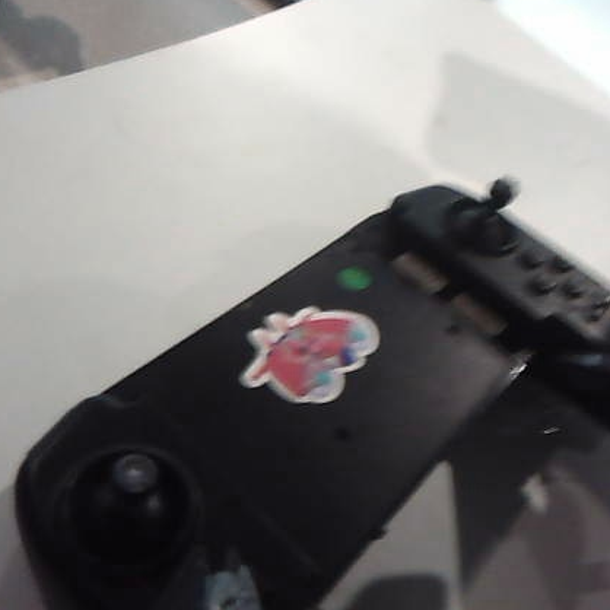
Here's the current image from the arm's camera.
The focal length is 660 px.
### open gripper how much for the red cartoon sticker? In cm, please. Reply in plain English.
The estimated width of the red cartoon sticker is 3.7 cm.

